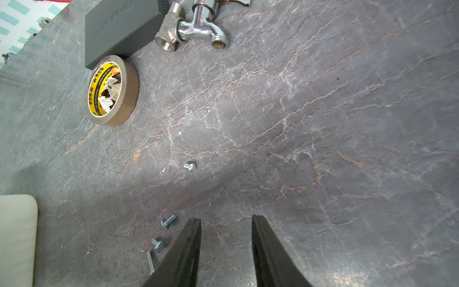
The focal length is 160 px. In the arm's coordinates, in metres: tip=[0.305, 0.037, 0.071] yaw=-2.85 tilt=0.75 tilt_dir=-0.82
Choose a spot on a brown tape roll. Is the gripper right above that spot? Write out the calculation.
Brown tape roll: pixel (111, 91)
Where the gripper would land: (253, 208)
Gap right in the image: about -0.198 m
Gap up in the image: about 0.138 m
Image right, in the arm's axes = (cos(yaw), sin(yaw)) = (cos(-2.85), sin(-2.85)) = (-0.958, -0.287)
Image up, in the arm's axes = (-sin(yaw), cos(yaw)) = (0.287, -0.958)
Move = gap right * image right + gap up * image up = -0.198 * (-0.958, -0.287) + 0.138 * (0.287, -0.958) = (0.229, -0.075) m
Goal = tip + move = (0.305, 0.037) + (0.229, -0.075) = (0.534, -0.038) m
Distance to move = sqrt(0.229^2 + (-0.075)^2) = 0.241 m
Lined up (within 0.02 m)? 0.241 >= 0.02, so no
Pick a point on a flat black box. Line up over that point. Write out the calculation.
Flat black box: pixel (119, 25)
Where the gripper would land: (253, 208)
Gap right in the image: about -0.191 m
Gap up in the image: about 0.234 m
Image right, in the arm's axes = (cos(yaw), sin(yaw)) = (cos(-2.85), sin(-2.85)) = (-0.958, -0.287)
Image up, in the arm's axes = (-sin(yaw), cos(yaw)) = (0.287, -0.958)
Move = gap right * image right + gap up * image up = -0.191 * (-0.958, -0.287) + 0.234 * (0.287, -0.958) = (0.250, -0.169) m
Goal = tip + move = (0.305, 0.037) + (0.250, -0.169) = (0.555, -0.132) m
Distance to move = sqrt(0.250^2 + (-0.169)^2) = 0.302 m
Already lined up (within 0.02 m)? 0.302 >= 0.02, so no
